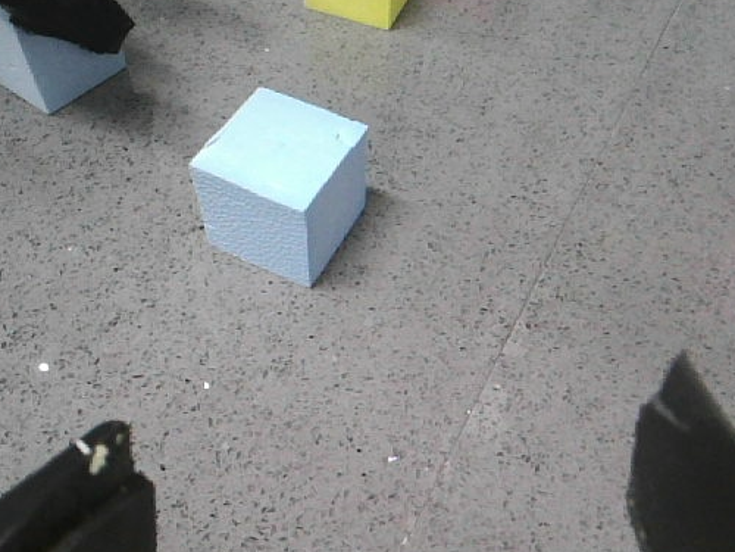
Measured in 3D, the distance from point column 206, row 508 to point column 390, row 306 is 12.4 cm.
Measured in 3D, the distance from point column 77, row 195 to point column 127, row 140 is 4.6 cm.
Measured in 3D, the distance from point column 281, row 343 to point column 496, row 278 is 11.2 cm.
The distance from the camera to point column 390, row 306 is 35.2 cm.
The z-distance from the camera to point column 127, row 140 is 41.3 cm.
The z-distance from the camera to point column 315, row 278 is 35.9 cm.
